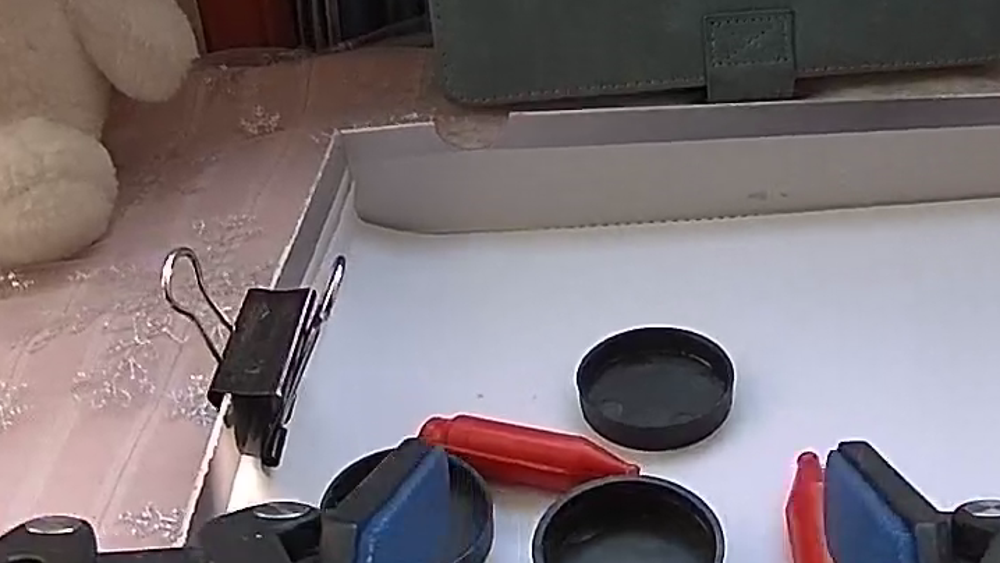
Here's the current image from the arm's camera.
Q1. Measure how far the black cap near (660, 385) and the white cardboard tray near (915, 278) are from each other. No need to be exact.
A1. Approx. 3 inches.

Q2. I'm trying to figure out if the black binder clip near (266, 346) or the white cardboard tray near (915, 278) is closer to the camera. Which?
A2. The black binder clip.

